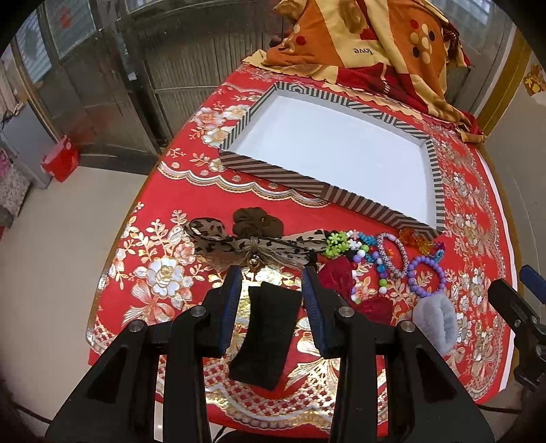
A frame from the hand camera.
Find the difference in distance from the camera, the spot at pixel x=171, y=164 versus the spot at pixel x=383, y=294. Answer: 7.4 cm
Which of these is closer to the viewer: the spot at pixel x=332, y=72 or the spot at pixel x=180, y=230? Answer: the spot at pixel x=180, y=230
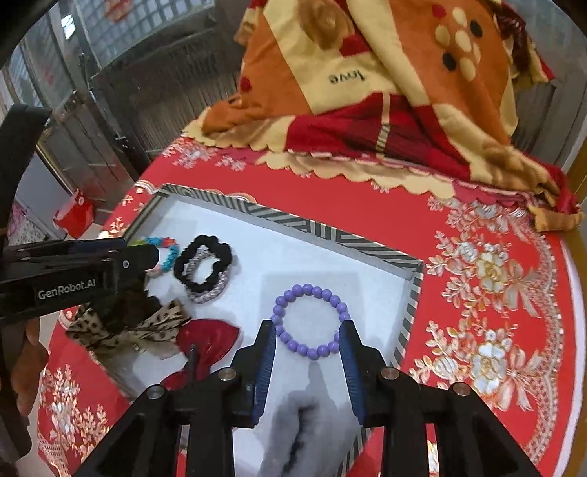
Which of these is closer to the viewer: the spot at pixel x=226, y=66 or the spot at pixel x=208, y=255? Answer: the spot at pixel x=208, y=255
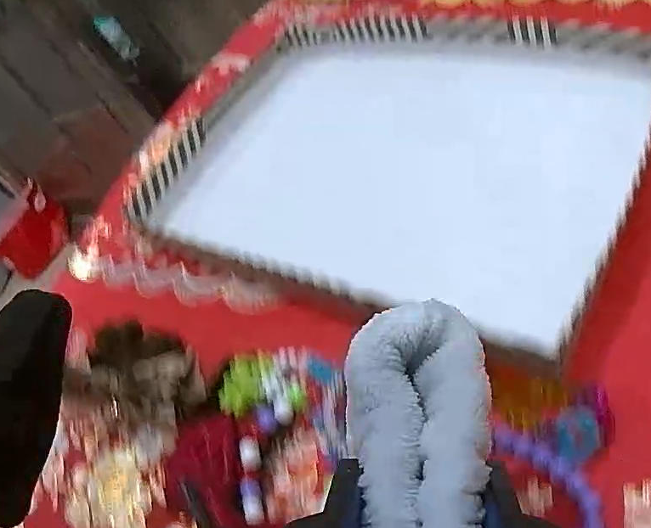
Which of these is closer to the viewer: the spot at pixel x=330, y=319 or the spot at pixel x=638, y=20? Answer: the spot at pixel x=330, y=319
